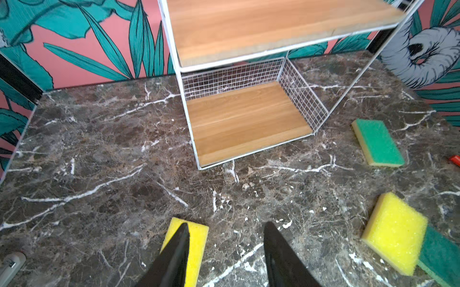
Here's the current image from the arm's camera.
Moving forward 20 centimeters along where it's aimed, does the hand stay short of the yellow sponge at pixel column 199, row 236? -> Nope.
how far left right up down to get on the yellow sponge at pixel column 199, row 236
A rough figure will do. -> Left: 4 centimeters, then down: 18 centimeters.
